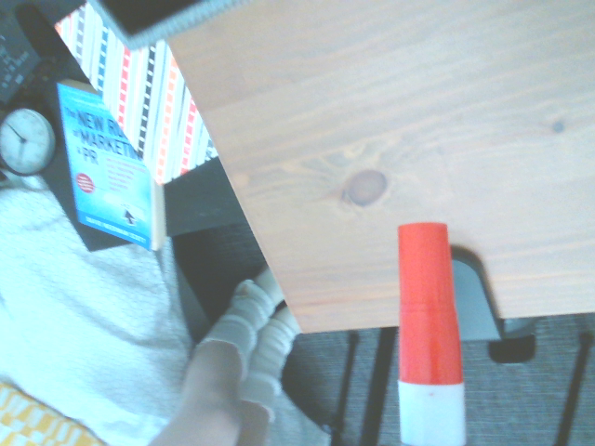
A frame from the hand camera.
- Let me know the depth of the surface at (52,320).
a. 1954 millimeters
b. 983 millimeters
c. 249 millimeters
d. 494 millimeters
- b
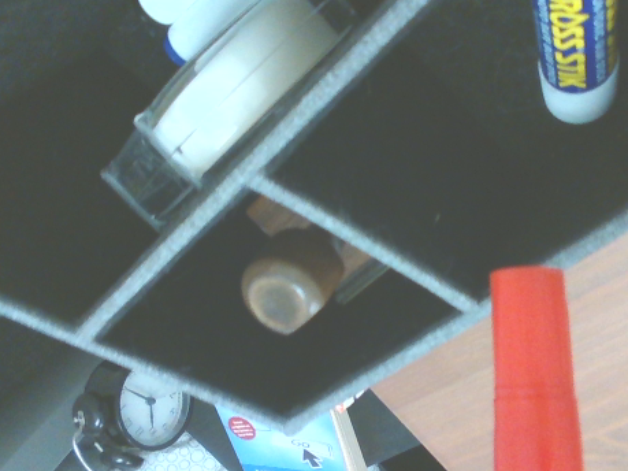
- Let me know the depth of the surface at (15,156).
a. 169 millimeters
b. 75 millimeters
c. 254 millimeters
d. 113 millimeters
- c
